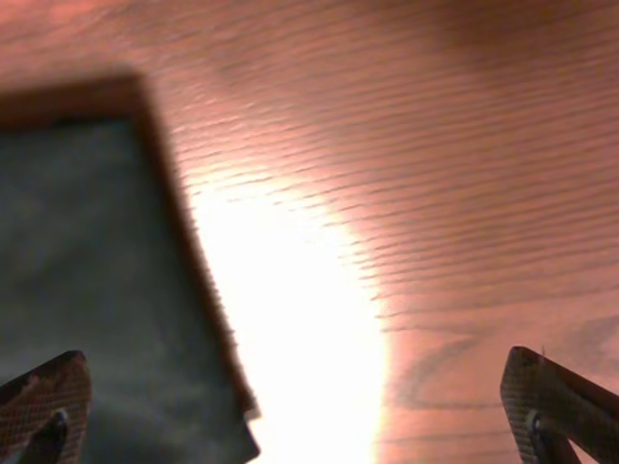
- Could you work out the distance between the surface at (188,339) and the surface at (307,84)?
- 5.4 in
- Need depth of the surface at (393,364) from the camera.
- 8.7 in
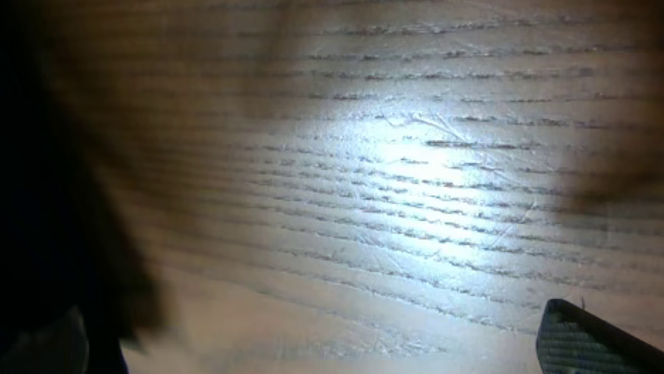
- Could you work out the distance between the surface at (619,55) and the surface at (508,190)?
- 1.4 in
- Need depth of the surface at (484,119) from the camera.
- 4.0 in
